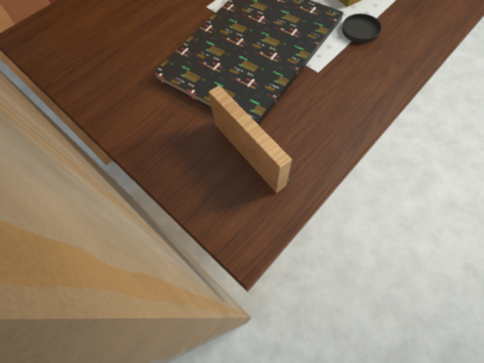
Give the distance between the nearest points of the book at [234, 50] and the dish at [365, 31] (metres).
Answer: 0.007
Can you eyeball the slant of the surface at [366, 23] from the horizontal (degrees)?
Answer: 1
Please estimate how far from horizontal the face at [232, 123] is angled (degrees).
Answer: 89
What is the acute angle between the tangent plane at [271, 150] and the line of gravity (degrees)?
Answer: 90
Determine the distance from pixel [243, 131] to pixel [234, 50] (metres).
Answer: 0.177
